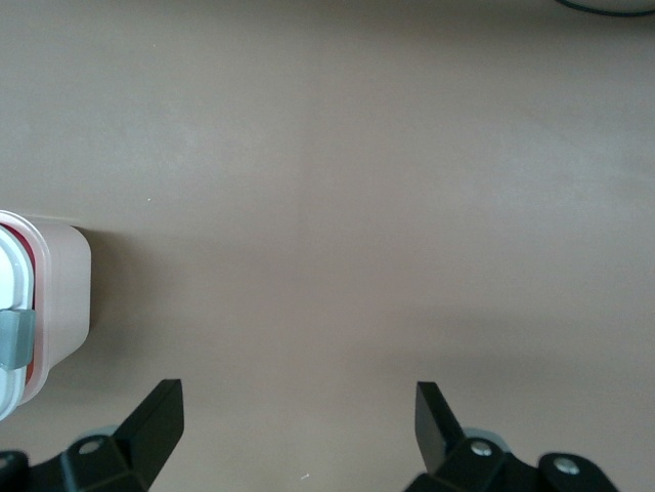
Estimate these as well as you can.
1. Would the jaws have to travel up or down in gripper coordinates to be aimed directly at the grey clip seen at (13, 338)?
Move down.
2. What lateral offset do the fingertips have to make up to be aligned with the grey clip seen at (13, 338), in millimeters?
Roughly 342 millimeters left.
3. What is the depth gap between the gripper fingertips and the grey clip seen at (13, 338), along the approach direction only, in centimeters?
27.4 centimeters forward.
